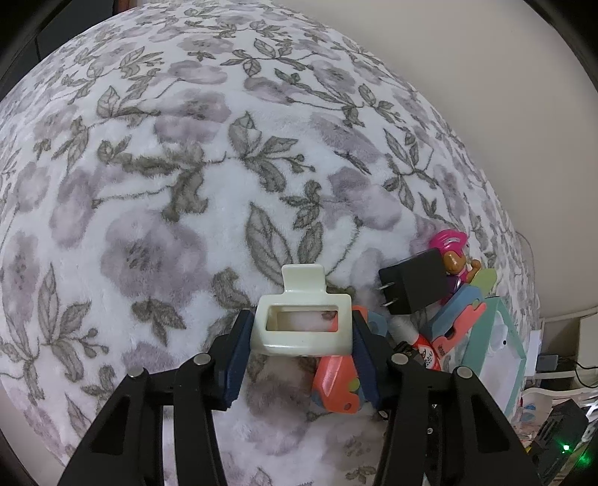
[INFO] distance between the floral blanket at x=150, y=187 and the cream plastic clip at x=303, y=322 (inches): 5.1
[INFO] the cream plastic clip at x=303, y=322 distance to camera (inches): 4.8
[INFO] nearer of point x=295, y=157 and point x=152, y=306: point x=152, y=306
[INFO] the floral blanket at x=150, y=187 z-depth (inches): 4.9
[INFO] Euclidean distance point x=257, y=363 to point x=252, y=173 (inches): 4.9
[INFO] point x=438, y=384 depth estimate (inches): 2.5
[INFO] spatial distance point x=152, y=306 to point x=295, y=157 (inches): 5.7
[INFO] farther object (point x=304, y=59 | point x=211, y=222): point x=304, y=59
